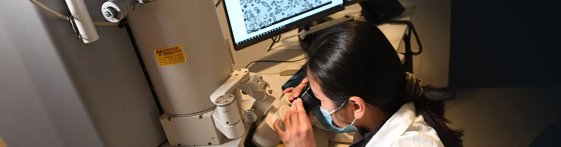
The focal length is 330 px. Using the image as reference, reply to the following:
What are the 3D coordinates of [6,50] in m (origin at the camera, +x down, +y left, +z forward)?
(-0.04, 0.49, 0.58)

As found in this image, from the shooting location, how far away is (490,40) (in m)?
1.85

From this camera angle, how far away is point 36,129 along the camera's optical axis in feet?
2.15

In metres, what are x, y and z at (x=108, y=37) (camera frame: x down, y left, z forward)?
(-0.07, 0.36, 0.68)

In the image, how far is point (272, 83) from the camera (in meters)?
1.15

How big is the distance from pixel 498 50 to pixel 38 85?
210 centimetres

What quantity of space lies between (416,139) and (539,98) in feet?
5.56

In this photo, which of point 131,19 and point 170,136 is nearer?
point 131,19

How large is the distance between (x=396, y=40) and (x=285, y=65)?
1.48 feet

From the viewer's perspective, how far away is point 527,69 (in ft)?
5.97

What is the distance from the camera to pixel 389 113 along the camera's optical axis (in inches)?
31.6

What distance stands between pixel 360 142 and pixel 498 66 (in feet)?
5.12

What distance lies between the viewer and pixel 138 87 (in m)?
0.76

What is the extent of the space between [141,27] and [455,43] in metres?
1.84

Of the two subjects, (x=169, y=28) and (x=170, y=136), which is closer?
(x=169, y=28)

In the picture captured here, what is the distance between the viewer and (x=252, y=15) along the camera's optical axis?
3.63ft

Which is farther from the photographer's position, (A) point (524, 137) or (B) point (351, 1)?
(A) point (524, 137)

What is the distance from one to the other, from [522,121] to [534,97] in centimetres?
17

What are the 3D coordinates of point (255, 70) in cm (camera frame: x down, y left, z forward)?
(-1, 10, 132)

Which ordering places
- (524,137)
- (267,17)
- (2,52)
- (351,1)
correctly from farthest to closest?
1. (524,137)
2. (351,1)
3. (267,17)
4. (2,52)

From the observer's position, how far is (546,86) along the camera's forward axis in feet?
5.83

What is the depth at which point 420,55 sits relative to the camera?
201 centimetres

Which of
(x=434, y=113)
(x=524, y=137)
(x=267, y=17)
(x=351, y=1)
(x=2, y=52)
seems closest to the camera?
(x=2, y=52)
